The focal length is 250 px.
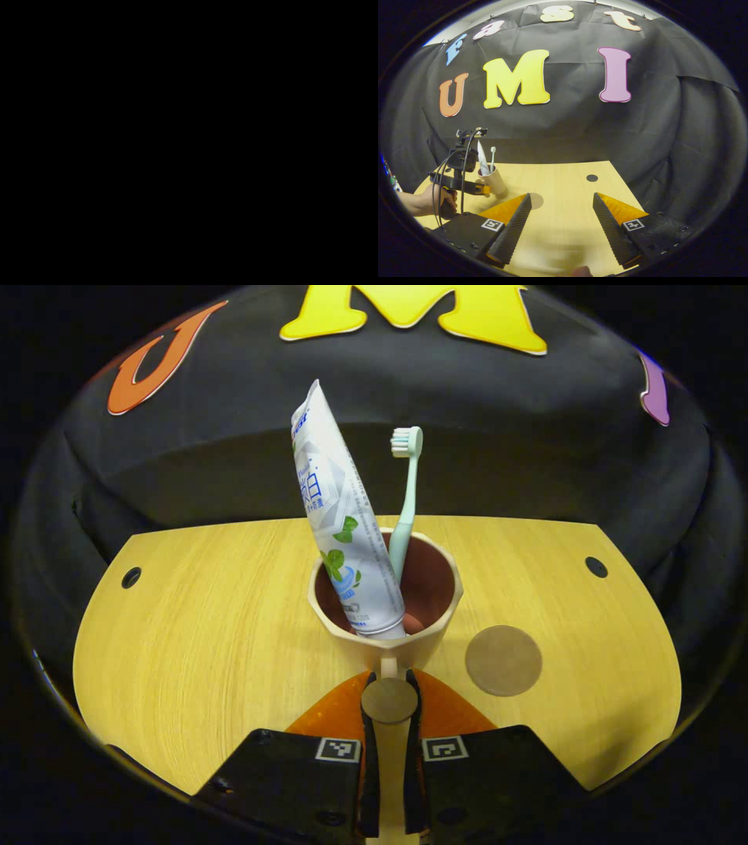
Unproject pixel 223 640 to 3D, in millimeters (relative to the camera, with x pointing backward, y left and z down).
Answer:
(-231, 174, 96)

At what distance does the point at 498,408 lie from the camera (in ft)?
0.722

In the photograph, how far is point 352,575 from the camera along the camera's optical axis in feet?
0.369

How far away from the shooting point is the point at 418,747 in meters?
0.058

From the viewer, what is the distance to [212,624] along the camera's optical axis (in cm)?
24.5

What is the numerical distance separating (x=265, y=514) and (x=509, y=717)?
43.4 cm

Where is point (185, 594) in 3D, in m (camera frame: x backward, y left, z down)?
(-0.274, 0.271, 0.046)

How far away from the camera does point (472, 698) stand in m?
0.187

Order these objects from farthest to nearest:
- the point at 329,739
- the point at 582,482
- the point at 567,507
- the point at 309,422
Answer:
the point at 567,507 → the point at 582,482 → the point at 309,422 → the point at 329,739

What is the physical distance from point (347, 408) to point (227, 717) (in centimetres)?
40.3

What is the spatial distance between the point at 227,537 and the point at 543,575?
49.1 centimetres

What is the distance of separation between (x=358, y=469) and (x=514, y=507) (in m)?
0.259

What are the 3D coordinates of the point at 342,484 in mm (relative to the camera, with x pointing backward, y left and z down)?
(-104, 15, -41)

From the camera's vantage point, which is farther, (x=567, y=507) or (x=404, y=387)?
(x=567, y=507)

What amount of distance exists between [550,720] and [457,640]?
15.4 centimetres

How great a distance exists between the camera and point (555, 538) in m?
0.345

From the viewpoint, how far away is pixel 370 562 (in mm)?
113

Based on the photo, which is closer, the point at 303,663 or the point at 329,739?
the point at 329,739

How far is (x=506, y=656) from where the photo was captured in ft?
0.702

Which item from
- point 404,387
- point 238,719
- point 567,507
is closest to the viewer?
point 238,719

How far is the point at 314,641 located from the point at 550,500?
43.1cm

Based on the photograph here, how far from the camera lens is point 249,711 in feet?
0.579

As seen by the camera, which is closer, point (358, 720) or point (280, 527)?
point (358, 720)
